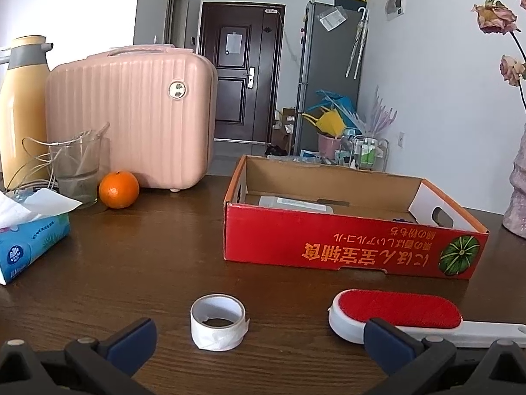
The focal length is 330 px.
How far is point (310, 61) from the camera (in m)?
2.649
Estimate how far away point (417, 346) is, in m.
0.096
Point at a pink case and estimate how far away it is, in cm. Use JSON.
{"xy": [155, 94], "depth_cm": 44.8}
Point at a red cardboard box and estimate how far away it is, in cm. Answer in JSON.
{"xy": [383, 222], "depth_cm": 33.1}
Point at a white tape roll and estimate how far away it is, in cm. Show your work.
Pixel: (220, 307)
Endpoints: (191, 324), (248, 321)
Size in the image = sqrt((248 - 191)^2 + (324 - 321)^2) = 57 px
Real size ≈ 4.5 cm
Distance from the camera = focal length * real size / size in the image = 330 * 4.5 / 57 = 26.1 cm
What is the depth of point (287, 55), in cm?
408.0
